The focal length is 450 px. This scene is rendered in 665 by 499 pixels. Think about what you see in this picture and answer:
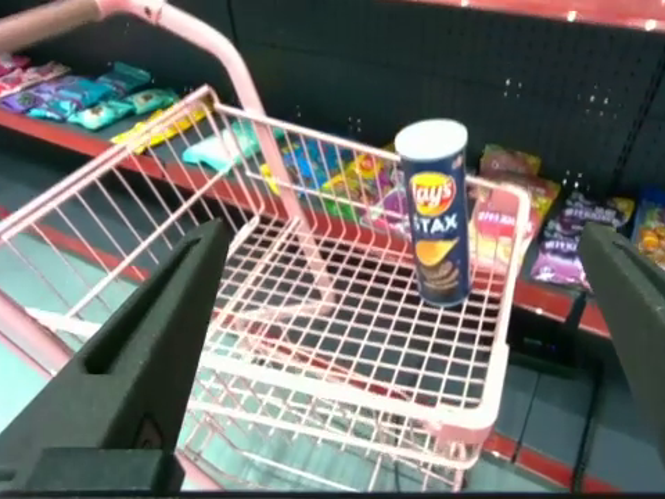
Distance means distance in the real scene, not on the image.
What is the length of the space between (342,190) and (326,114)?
11.16 inches

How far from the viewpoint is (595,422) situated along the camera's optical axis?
0.879 metres

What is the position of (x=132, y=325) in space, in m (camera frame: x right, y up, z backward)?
(-0.040, -0.015, -0.094)

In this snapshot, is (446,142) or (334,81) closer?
(446,142)

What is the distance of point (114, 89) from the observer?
4.006 feet

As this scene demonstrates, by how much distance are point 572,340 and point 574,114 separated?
51.6 centimetres

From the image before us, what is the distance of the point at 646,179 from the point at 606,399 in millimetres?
471

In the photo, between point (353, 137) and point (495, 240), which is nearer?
point (495, 240)

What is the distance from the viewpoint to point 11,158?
194.4 cm

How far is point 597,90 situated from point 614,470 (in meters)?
0.706

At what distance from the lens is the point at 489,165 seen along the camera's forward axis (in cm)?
87.9

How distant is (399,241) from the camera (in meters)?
0.747

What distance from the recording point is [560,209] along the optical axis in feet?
2.527

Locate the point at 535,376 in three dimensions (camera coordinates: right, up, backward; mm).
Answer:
(452, -282, -958)

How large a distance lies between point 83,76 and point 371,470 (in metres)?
1.324

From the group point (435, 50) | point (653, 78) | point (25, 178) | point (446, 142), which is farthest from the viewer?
point (25, 178)

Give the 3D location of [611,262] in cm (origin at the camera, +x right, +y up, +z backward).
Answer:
(6.9, -0.3, -10.4)

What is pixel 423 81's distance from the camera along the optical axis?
33.99 inches

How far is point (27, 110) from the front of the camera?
1.219 meters

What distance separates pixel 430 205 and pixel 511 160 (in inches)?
20.11

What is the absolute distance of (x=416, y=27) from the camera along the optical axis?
810 mm

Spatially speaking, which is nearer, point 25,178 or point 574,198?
point 574,198

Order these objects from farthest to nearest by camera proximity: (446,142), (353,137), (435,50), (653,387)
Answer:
(353,137)
(435,50)
(446,142)
(653,387)
